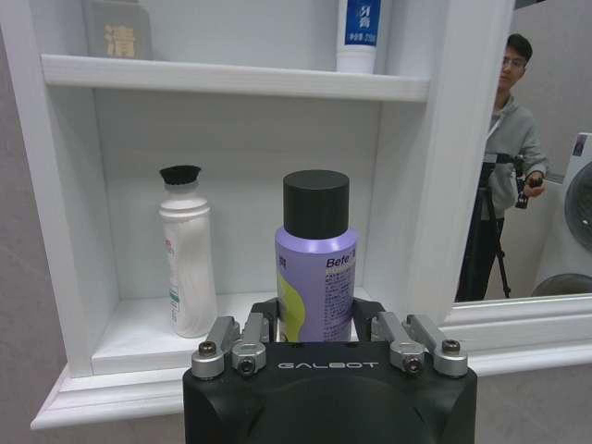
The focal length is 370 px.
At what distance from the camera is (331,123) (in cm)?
35.8

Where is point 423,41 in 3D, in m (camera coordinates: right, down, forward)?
(0.093, -0.138, 0.269)

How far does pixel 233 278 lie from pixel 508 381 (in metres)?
0.427

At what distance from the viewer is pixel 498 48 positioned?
25.5 cm

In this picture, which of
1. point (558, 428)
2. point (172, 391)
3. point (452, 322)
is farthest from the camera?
point (558, 428)

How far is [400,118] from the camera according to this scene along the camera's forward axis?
1.049 feet

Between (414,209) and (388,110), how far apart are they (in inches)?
4.40

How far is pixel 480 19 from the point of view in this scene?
247mm

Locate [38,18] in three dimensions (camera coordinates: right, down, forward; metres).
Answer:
(-0.159, -0.128, 0.222)

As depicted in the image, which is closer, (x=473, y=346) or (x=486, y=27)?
(x=486, y=27)

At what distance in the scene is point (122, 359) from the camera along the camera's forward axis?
30.2 cm

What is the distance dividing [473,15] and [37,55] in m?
0.282

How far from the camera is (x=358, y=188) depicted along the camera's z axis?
386mm

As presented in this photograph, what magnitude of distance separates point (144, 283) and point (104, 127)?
0.158 m

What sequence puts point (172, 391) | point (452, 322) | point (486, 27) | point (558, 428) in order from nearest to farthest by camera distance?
point (486, 27) → point (172, 391) → point (452, 322) → point (558, 428)

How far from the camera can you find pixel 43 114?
230mm

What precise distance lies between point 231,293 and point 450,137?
0.874 ft

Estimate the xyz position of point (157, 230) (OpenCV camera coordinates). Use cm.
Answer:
(-14.0, 0.4, 36.5)

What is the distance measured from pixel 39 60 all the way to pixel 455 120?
28.0cm

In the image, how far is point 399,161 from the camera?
32.5cm

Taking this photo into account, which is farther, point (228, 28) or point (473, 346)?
point (473, 346)

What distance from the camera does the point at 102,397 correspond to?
0.288 meters

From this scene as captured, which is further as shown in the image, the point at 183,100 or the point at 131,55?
the point at 183,100
